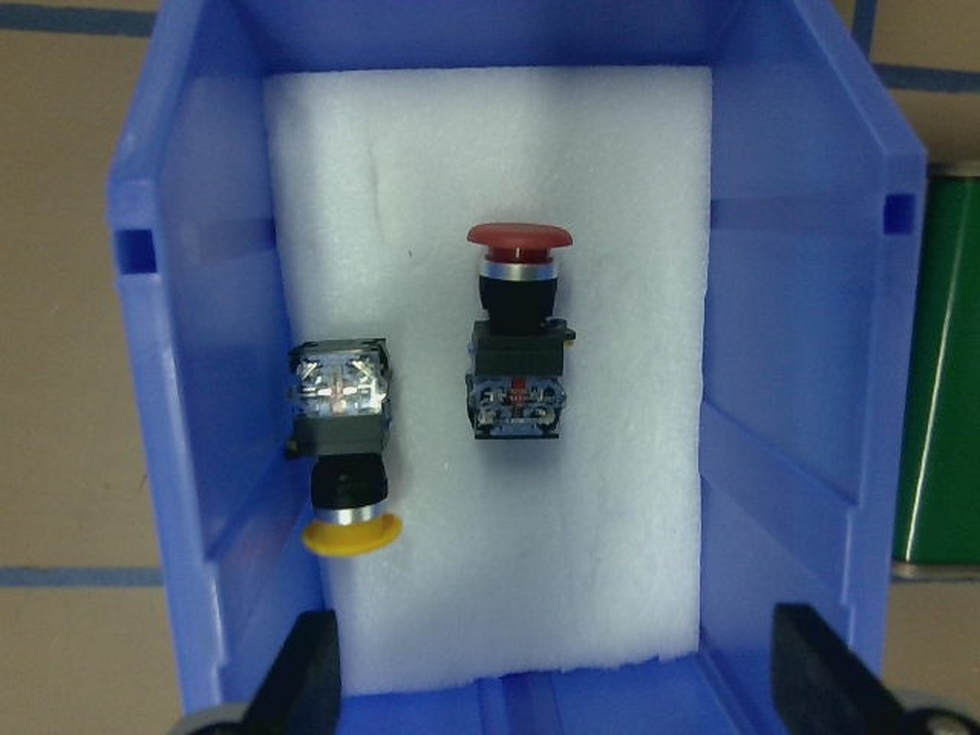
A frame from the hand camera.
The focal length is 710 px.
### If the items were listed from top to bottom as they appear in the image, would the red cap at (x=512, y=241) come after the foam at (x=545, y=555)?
No

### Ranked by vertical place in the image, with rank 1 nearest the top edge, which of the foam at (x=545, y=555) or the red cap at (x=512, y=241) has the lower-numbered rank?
The red cap

